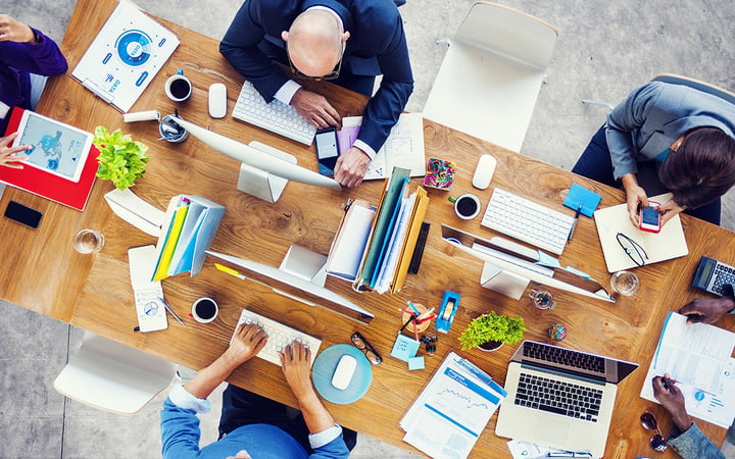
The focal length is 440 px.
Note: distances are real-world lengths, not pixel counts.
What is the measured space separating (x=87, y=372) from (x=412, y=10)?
248 cm

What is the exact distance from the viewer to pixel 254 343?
159 cm

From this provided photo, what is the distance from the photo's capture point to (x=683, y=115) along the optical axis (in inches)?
63.8

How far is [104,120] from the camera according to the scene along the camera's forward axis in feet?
5.46

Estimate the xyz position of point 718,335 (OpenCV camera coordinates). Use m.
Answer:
(1.33, 0.40, 1.69)

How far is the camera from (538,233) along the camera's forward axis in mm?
1675

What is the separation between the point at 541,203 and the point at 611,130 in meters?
0.52

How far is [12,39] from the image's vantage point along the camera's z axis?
1548 millimetres

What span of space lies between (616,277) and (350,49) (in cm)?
132

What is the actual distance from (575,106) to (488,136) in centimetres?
95

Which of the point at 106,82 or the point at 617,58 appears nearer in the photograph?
the point at 106,82

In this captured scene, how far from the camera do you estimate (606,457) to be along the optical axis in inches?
65.6

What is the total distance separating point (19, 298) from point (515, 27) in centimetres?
222

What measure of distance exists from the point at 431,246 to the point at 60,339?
218 centimetres

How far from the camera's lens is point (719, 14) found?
275 cm

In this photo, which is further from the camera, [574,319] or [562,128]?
[562,128]

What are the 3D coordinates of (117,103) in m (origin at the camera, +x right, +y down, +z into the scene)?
(-0.94, -0.47, 1.66)

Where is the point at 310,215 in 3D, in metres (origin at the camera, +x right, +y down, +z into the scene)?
(-0.21, -0.05, 1.68)

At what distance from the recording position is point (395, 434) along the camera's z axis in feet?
5.35

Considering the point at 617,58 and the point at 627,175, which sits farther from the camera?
the point at 617,58

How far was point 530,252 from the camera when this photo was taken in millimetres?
1479
